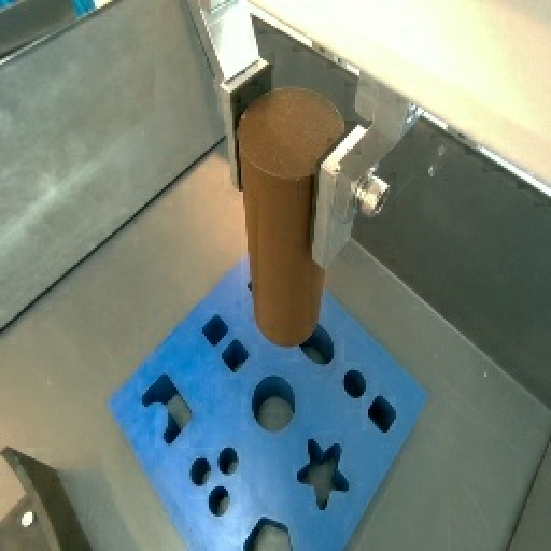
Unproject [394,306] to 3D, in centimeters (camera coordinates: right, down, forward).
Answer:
(15.9, 3.0, 42.4)

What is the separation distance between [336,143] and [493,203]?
0.261 meters

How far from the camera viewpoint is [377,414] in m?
0.347

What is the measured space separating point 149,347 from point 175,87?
302 mm

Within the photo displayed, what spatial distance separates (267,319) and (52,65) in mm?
394

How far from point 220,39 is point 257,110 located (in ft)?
0.074

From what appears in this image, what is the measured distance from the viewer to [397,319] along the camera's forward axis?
16.42 inches

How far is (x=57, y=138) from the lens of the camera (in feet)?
1.400

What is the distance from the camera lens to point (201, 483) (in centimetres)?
32.9

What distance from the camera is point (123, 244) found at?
18.96 inches

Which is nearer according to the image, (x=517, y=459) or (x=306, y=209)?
(x=306, y=209)

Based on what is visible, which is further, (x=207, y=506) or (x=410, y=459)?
(x=410, y=459)

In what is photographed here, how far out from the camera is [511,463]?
1.124ft

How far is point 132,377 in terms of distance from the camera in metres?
0.344

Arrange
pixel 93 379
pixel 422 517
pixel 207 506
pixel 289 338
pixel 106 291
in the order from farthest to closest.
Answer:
pixel 106 291 → pixel 93 379 → pixel 422 517 → pixel 207 506 → pixel 289 338

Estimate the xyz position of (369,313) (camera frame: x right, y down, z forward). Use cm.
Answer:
(12.5, 3.6, 42.1)

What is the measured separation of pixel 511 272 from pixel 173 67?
482mm

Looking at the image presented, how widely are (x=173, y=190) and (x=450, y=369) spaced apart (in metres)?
0.426

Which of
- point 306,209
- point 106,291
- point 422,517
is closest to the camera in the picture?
point 306,209

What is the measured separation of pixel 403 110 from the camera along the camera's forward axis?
0.097m

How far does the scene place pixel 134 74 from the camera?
0.469 metres

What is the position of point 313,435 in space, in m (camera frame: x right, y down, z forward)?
(0.041, 0.113, 0.314)

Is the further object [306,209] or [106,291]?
[106,291]
